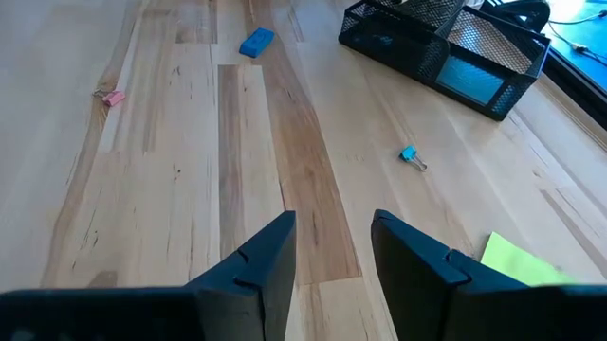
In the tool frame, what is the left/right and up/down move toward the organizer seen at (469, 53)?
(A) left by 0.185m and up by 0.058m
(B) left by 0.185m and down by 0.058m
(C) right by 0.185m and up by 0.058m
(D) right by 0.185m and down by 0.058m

(C)

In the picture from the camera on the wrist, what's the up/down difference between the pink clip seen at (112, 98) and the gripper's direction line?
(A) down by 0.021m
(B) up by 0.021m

(B)

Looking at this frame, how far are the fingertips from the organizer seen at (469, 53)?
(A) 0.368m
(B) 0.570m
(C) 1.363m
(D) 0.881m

(A)

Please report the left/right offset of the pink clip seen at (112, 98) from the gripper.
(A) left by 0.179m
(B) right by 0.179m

(A)

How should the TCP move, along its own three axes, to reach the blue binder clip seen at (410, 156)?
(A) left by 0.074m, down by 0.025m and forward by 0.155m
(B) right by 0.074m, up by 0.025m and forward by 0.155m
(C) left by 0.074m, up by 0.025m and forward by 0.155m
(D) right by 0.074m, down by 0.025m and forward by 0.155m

(D)

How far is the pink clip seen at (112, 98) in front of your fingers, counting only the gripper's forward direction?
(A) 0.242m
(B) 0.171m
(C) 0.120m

(B)

